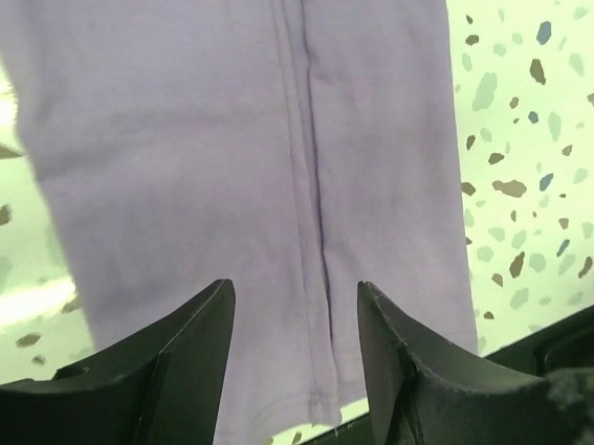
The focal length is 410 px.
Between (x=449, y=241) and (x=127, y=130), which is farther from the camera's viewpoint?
(x=449, y=241)

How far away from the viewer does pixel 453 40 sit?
0.825 feet

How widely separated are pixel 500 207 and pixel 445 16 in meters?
0.135

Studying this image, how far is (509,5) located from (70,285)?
0.313m

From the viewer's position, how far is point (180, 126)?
0.215 metres

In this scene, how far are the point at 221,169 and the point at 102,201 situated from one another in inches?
2.45

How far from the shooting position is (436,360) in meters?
0.078

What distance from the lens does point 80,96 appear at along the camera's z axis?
0.652 ft

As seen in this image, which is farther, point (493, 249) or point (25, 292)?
point (493, 249)

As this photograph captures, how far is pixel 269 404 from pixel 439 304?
0.432 ft

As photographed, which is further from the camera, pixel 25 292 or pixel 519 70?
pixel 519 70

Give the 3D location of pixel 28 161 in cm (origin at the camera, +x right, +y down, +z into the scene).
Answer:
(-12.7, -2.9, 19.8)

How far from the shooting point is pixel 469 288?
0.287m

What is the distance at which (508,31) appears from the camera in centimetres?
26.2

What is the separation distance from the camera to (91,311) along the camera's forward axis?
0.720 ft

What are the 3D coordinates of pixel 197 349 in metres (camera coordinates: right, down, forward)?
(-0.024, 0.031, 0.100)

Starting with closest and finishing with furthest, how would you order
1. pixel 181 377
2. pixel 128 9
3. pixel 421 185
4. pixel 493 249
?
pixel 181 377 < pixel 128 9 < pixel 421 185 < pixel 493 249

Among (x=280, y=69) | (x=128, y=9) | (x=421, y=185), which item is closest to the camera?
(x=128, y=9)

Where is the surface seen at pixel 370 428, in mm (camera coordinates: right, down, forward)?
(51, 145, 282)

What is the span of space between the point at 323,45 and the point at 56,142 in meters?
0.147

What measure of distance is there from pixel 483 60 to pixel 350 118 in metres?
0.103

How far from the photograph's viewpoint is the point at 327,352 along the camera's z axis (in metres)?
0.263

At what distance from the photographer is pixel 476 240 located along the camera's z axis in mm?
284
